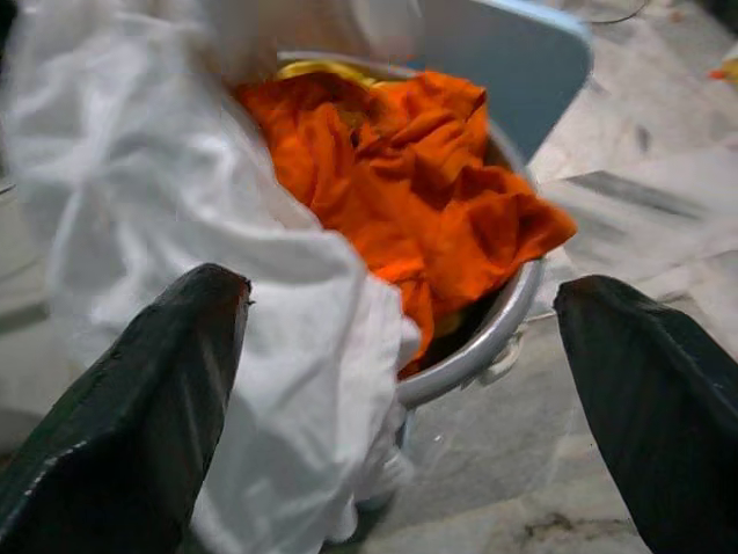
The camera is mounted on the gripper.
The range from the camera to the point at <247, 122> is 26 centimetres.
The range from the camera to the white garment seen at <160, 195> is 21 centimetres.
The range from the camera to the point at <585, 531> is 75 centimetres.
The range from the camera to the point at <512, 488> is 78 centimetres.
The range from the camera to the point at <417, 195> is 33 centimetres.
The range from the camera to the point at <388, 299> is 24 centimetres.
